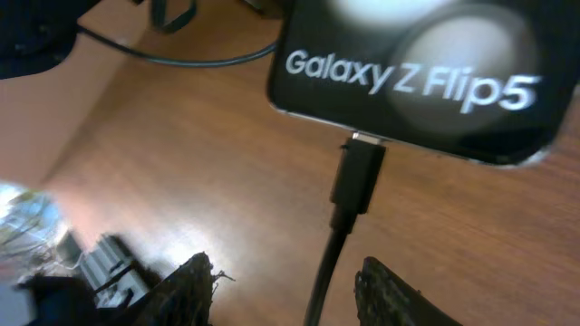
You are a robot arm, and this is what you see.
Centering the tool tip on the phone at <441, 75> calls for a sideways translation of thirty-four millimetres right.
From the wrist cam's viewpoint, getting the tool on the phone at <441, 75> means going up.
